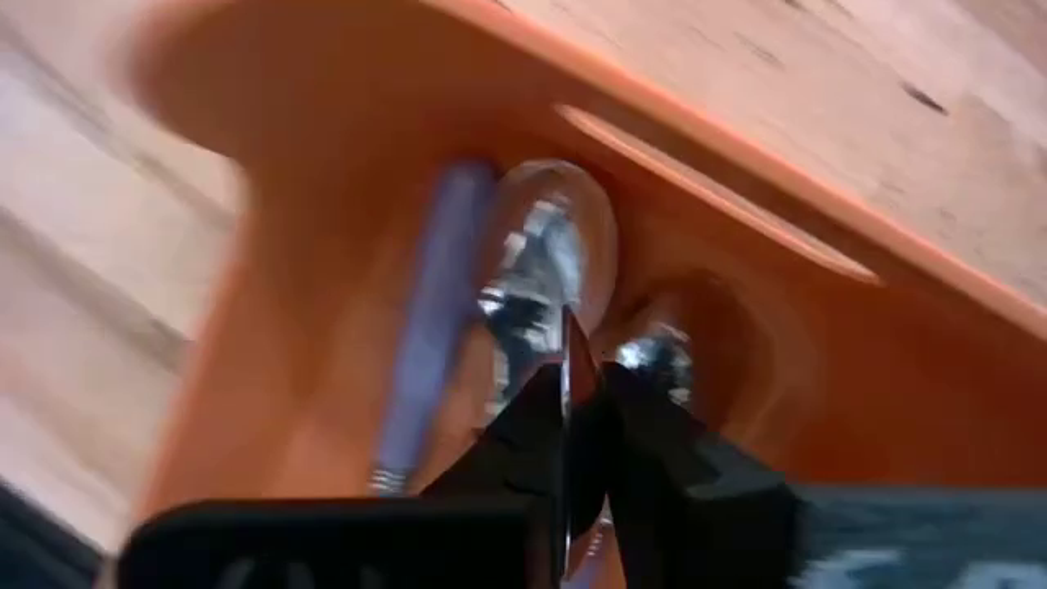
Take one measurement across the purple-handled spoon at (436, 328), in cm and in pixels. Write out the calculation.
True size ≈ 1.6 cm
Edges: (405, 322), (464, 335)
Size in pixels = √((464 − 405)² + (335 − 322)²) = 60 px
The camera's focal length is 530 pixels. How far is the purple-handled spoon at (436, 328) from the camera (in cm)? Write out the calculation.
Distance = focal length × true size ÷ size in pixels = 530 × 1.6 ÷ 60 = 14.1 cm
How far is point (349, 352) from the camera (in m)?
0.157
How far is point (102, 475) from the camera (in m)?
0.199
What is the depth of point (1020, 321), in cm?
12.8
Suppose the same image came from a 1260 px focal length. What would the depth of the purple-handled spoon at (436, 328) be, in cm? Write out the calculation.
Distance = focal length × true size ÷ size in pixels = 1260 × 1.6 ÷ 60 = 33.6 cm
